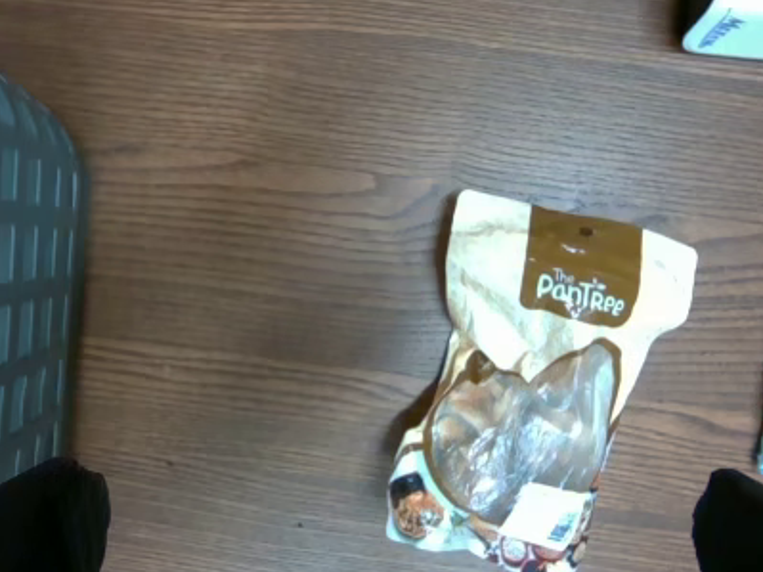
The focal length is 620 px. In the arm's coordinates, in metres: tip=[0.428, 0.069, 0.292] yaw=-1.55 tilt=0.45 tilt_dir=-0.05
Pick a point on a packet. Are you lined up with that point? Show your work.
Packet: at (566, 284)
Spot straight below the gripper: (377, 325)
Error right in the image ≈ 0.107 m
Error up in the image ≈ 0.029 m
Image right, in the arm's axes = (cos(yaw), sin(yaw)) = (cos(-1.55), sin(-1.55)) = (0.021, -1.000)
Image up, in the arm's axes = (-sin(yaw), cos(yaw)) = (1.000, 0.021)
Move = error right * image right + error up * image up = 0.107 * (0.021, -1.000) + 0.029 * (1.000, 0.021) = (0.031, -0.106) m
Goal = tip + move = (0.428, 0.069) + (0.031, -0.106) = (0.459, -0.037) m
Length of the move = sqrt(0.031^2 + (-0.106)^2) = 0.110 m
Lined up (within 0.02 m)? 0.110 >= 0.02, so no
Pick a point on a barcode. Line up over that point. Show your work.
Barcode: at (563, 527)
Spot straight below the gripper: (377, 325)
Error right in the image ≈ 0.113 m
Error up in the image ≈ -0.118 m
Image right, in the arm's axes = (cos(yaw), sin(yaw)) = (cos(-1.55), sin(-1.55)) = (0.021, -1.000)
Image up, in the arm's axes = (-sin(yaw), cos(yaw)) = (1.000, 0.021)
Move = error right * image right + error up * image up = 0.113 * (0.021, -1.000) + (-0.118) * (1.000, 0.021) = (-0.116, -0.115) m
Goal = tip + move = (0.428, 0.069) + (-0.116, -0.115) = (0.312, -0.046) m
Length of the move = sqrt((-0.116)^2 + (-0.115)^2) = 0.163 m
Lined up to begin with (within 0.02 m)? 0.163 >= 0.02, so no
